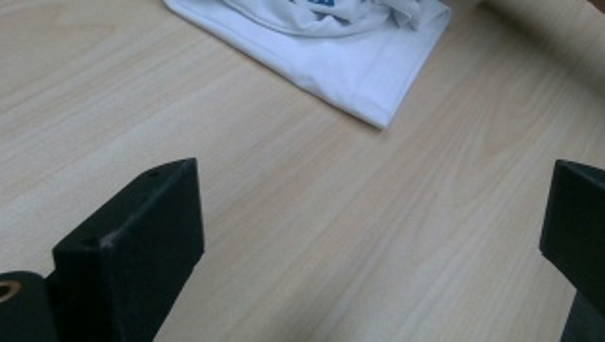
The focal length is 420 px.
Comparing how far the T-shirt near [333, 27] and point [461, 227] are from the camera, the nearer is point [461, 227].
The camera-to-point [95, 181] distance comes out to 15.5 cm.
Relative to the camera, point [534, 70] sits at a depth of 26.0 cm.
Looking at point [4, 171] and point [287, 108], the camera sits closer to point [4, 171].
